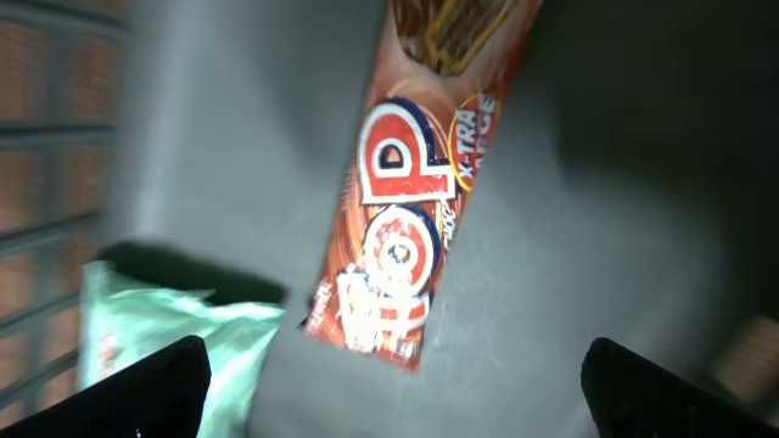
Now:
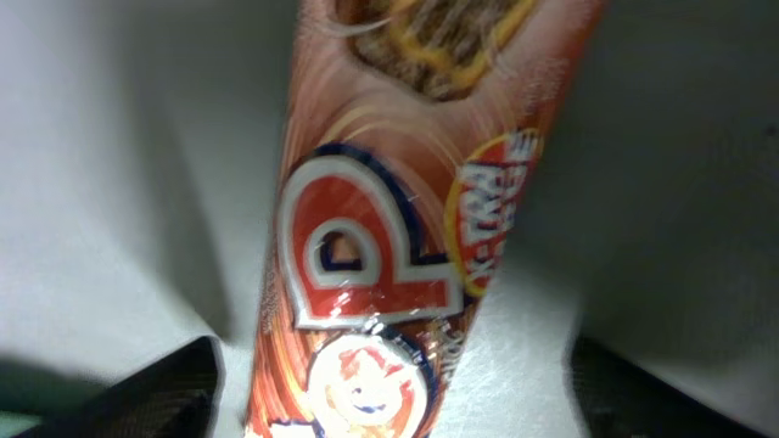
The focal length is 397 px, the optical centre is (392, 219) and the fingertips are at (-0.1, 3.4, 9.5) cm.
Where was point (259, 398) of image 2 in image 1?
[333, 258]
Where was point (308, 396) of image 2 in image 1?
[364, 249]
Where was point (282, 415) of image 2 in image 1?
[346, 266]
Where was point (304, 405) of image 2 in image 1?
[360, 256]
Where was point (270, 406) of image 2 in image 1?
[339, 261]
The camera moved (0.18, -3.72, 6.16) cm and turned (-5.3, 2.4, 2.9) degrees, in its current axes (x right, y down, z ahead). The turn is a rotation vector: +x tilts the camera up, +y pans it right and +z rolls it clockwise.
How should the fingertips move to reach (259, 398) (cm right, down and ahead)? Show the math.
Match in image 1: (333, 258)
Lens distortion: small
Corrected for the turn = (333, 258) rotated by (5.3, -2.4, -2.9) degrees = (317, 225)
Disparity in y = 225 - 398 = -173 px
Pixels from centre = 225 - 219 = 6 px
Depth = (focal length · move down - pixels from centre · move ahead) / disparity = (397 · (-3.72) - 6 · 6.16) / (-173) = (-1476.84 - 36.96) / (-173) = -1513.8 / (-173) = 8.8 cm
Right of the camera = (x - centre x) · depth / focal length = (259 - 392) · 8.8 / 397 = -2.9 cm
Down from the camera = (y - centre y) · depth / focal length = (398 - 219) · 8.8 / 397 = 4.0 cm
Offset = (right, down, depth) - fingertips = (-2.9, 4.0, 8.8) - (-0.1, 3.4, 9.5) = (-2.8, 0.6, -0.7) cm
Is that point where the fingertips would close? maybe
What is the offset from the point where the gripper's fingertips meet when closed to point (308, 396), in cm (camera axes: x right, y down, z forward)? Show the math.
Match in image 1: (364, 249)
Lens distortion: small
Corrected for the turn = (364, 249) rotated by (5.3, -2.4, -2.9) degrees = (348, 214)
Disparity in y = 214 - 396 = -182 px
Pixels from centre = 214 - 219 = -5 px
Depth = (focal length · move down - pixels from centre · move ahead) / disparity = (397 · (-3.72) - (-5) · 6.16) / (-182) = (-1476.84 - (-30.8)) / (-182) = -1446.04 / (-182) = 7.9 cm
Right of the camera = (x - centre x) · depth / focal length = (308 - 392) · 7.9 / 397 = -1.7 cm
Down from the camera = (y - centre y) · depth / focal length = (396 - 219) · 7.9 / 397 = 3.5 cm
Offset = (right, down, depth) - fingertips = (-1.7, 3.5, 7.9) - (-0.1, 3.4, 9.5) = (-1.6, 0.1, -1.6) cm
Is that point where the fingertips would close? yes
